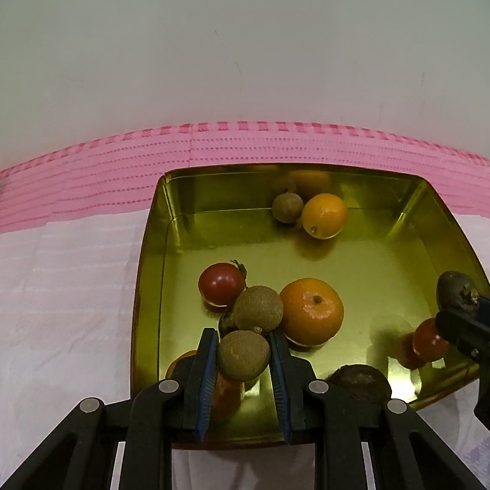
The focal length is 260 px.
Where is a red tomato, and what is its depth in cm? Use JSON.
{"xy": [220, 284], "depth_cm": 15.7}
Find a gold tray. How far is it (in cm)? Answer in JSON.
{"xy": [450, 222], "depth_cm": 16.6}
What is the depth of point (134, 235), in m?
0.208
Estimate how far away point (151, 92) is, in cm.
26.3
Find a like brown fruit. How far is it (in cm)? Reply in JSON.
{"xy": [258, 308], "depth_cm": 11.4}
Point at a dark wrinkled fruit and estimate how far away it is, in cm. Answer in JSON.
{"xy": [360, 382], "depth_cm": 12.4}
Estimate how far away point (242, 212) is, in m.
0.221
